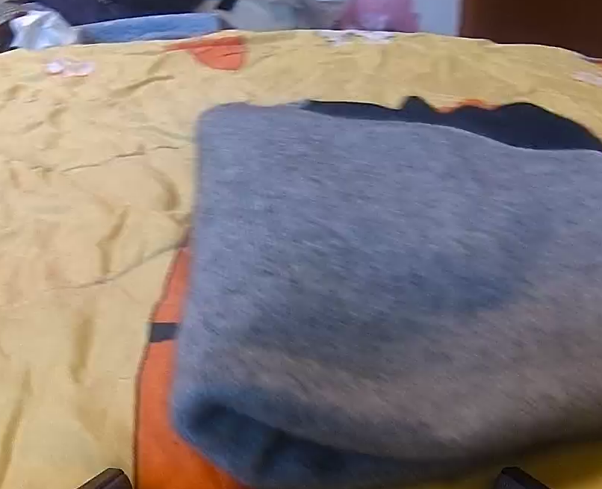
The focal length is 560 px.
In this picture, how far from the camera is the point at <100, 225>?
=> around 10.5 inches
Find the depth of the point at <36, 134>.
=> around 15.4 inches
Tell me the distance from the camera to the point at <27, 254>.
=> around 9.7 inches
Looking at this photo, what's the depth of the point at <85, 135>?
=> around 15.1 inches
Give the depth of the point at <432, 132> relative to the camera.
=> around 10.0 inches
